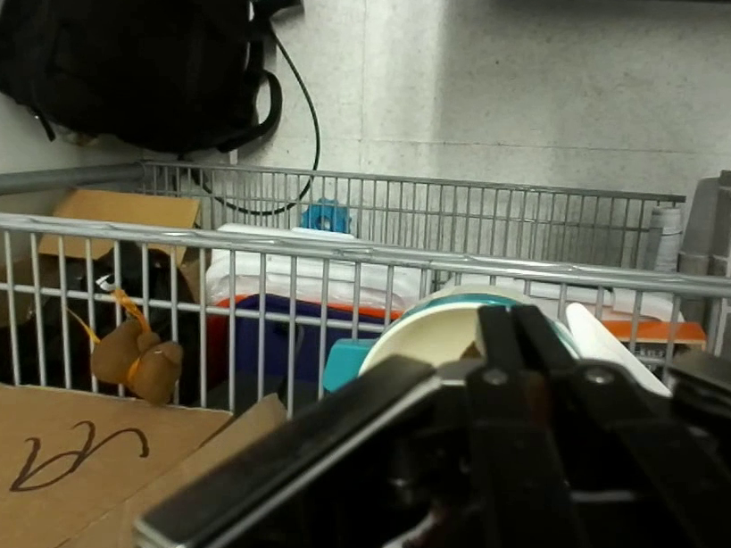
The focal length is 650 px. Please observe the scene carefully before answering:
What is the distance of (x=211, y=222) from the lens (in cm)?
123.2

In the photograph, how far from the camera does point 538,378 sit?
0.439ft

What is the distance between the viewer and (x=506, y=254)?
102.4 centimetres

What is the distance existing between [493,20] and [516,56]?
68 millimetres

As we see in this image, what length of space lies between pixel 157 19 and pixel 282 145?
33.1 cm

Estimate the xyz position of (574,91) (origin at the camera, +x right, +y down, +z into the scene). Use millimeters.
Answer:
(330, -289, 1023)

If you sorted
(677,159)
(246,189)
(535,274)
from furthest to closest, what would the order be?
(246,189) → (677,159) → (535,274)

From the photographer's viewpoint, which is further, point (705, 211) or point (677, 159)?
point (677, 159)

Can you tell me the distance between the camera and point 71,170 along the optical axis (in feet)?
3.116

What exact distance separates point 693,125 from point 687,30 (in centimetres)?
14.0

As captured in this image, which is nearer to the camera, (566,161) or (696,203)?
(696,203)

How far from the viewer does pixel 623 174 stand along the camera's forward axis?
1.024m

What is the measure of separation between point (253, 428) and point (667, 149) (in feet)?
2.841

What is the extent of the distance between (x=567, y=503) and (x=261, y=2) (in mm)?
1144

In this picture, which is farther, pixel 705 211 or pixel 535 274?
pixel 705 211

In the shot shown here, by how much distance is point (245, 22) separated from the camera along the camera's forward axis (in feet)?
3.510

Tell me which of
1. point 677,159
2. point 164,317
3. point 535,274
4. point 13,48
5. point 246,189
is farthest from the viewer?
point 246,189

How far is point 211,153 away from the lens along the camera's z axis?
3.942 ft

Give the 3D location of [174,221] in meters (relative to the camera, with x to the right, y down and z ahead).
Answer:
(-0.254, -0.069, 0.890)

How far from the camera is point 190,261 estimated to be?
2.911ft

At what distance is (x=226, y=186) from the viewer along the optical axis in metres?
1.204

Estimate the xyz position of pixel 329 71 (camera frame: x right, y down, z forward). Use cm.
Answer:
(-6.0, -34.5, 112.7)

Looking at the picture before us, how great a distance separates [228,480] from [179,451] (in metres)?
0.299
